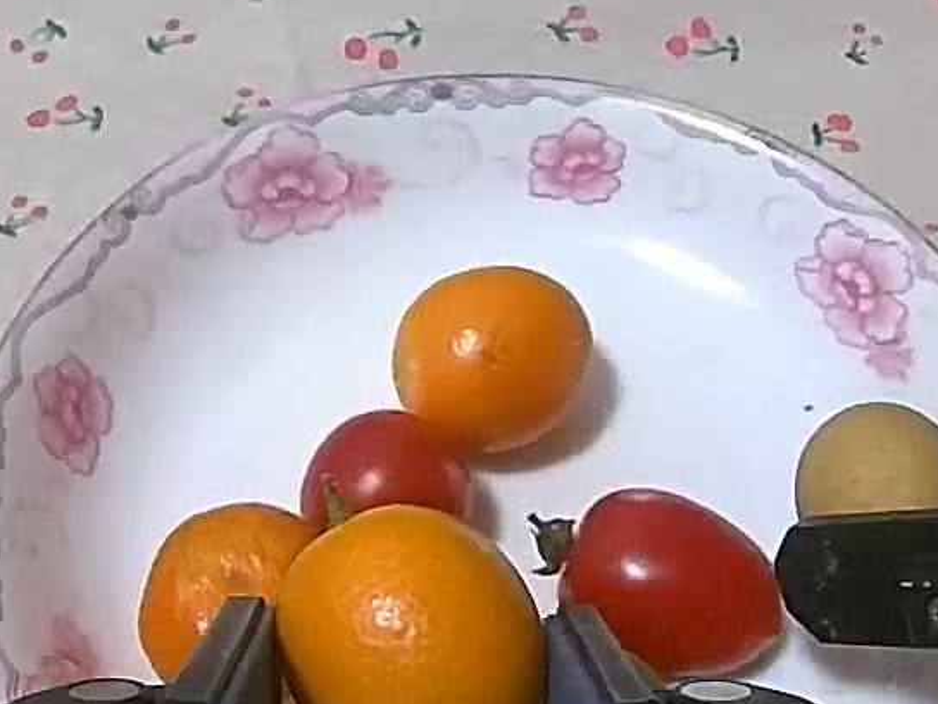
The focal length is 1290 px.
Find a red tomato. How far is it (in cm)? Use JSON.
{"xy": [681, 585], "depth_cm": 19.6}
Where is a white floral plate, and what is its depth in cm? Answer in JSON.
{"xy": [221, 320], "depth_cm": 24.8}
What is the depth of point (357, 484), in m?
0.209
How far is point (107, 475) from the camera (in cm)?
22.4
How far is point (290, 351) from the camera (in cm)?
25.0
